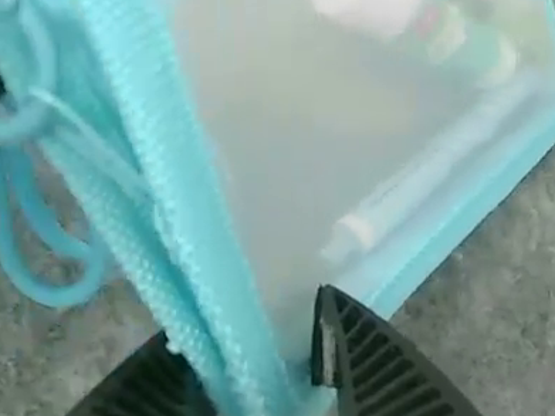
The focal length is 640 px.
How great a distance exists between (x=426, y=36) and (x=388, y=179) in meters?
0.05

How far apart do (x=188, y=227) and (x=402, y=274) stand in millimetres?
116

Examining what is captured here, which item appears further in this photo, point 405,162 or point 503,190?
point 503,190

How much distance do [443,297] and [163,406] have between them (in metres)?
0.15

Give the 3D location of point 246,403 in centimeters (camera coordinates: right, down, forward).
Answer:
(-0.5, 3.1, 10.0)

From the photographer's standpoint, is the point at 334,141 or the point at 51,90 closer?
the point at 51,90

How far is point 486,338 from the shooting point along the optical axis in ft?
0.74

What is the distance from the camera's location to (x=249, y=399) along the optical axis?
9.9 centimetres

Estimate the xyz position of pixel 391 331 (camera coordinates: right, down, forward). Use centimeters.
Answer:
(2.0, 2.2, 11.2)

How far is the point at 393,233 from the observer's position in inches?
7.56

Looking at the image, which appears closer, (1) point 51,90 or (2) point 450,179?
(1) point 51,90

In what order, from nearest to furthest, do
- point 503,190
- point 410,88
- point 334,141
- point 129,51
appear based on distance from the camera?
point 129,51 < point 334,141 < point 410,88 < point 503,190

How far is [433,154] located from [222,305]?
0.13 metres

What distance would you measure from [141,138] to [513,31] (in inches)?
7.31

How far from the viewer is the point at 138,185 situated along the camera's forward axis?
89 mm

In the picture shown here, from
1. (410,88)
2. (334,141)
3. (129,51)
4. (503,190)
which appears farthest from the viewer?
(503,190)

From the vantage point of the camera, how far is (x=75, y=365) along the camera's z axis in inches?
8.00

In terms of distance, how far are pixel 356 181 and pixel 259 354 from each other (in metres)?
0.10

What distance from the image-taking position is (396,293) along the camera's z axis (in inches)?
7.55

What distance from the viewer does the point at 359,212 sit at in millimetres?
185

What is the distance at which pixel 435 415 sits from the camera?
91 mm

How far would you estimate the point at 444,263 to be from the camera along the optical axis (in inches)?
8.96

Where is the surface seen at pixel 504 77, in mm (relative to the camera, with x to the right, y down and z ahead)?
(81, -47, 224)
